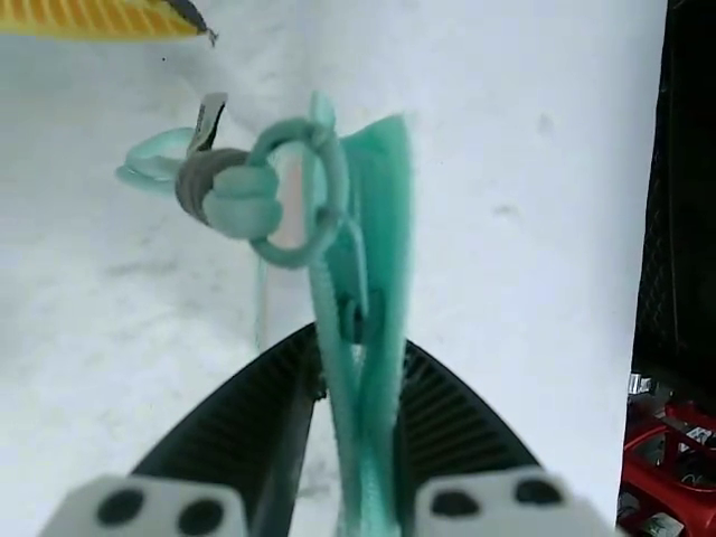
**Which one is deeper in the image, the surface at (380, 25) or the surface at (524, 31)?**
The surface at (524, 31)

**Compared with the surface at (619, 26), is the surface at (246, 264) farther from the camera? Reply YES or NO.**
NO

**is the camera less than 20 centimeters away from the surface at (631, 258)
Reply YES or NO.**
NO

